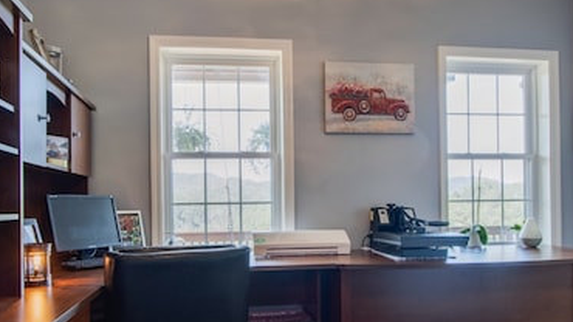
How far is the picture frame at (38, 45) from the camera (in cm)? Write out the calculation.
Edge pixels: (27, 27), (49, 61)
Physical size: about 20.6 cm
Apparent size = sqrt((49 - 27)^2 + (61 - 27)^2) = 40 px
Focal length: about 430 px
Depth = focal length * physical size / apparent size = 430 * 20.6 / 40 = 221.4 cm
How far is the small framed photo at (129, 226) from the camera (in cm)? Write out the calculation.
Edge pixels: (129, 210), (134, 245)
Physical size: about 22.2 cm
Apparent size = sqrt((134 - 129)^2 + (245 - 210)^2) = 35 px
Depth = focal length * physical size / apparent size = 430 * 22.2 / 35 = 272.7 cm
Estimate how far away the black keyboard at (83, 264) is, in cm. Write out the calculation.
Edge pixels: (62, 264), (104, 263)
Physical size: about 22.2 cm
Apparent size = sqrt((104 - 62)^2 + (264 - 263)^2) = 42 px
Depth = focal length * physical size / apparent size = 430 * 22.2 / 42 = 227.3 cm
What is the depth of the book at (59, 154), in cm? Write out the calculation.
Edge pixels: (58, 135), (58, 168)
Physical size: about 16.2 cm
Apparent size = 168 - 135 = 33 px
Depth = focal length * physical size / apparent size = 430 * 16.2 / 33 = 211.1 cm
